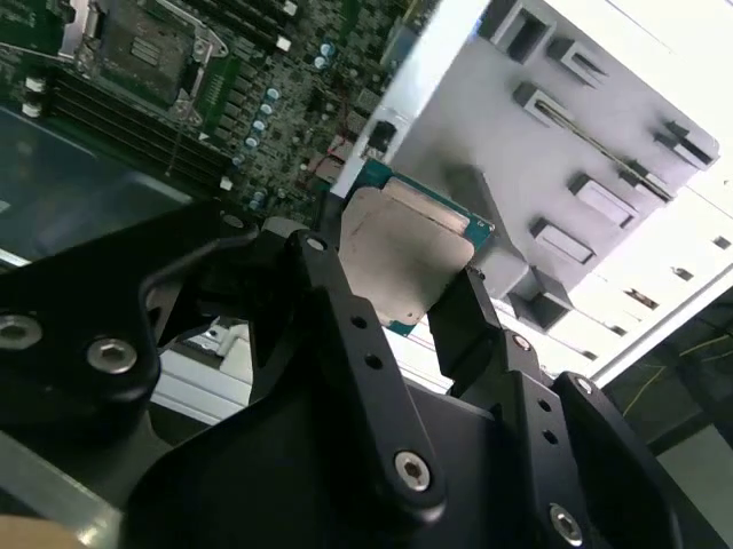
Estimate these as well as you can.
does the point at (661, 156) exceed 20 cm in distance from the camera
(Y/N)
Y

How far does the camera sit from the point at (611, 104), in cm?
Roughly 33.5 cm.

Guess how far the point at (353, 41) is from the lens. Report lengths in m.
Approximately 0.311 m.

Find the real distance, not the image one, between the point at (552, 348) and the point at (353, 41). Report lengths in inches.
~13.9 in

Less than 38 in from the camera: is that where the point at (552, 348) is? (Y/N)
Y

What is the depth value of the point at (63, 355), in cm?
About 6.0 cm from the camera.

